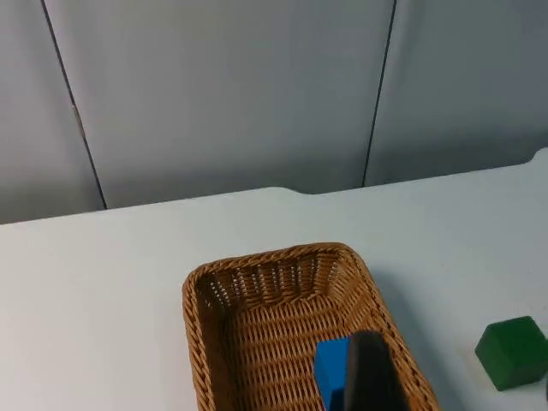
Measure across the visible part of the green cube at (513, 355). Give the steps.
Actual span ≈ 6.4 cm
Edge pixels: (504, 321), (521, 384)
Span in the image = √((521 - 504)² + (384 - 321)²) = 65 px
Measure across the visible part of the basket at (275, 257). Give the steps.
Actual span ≈ 20.5 cm
Edge pixels: (186, 327), (396, 327)
Span in the image = 396 - 186 = 210 px
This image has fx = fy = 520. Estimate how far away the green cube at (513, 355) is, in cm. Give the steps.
Depth = focal length · actual span / span in the image = 520 · 6.4 / 65 = 51.2 cm
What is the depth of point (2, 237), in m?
0.688
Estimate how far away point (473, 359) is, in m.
0.564
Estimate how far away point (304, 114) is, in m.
0.734
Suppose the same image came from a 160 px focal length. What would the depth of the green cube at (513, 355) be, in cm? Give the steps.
Depth = focal length · actual span / span in the image = 160 · 6.4 / 65 = 15.8 cm
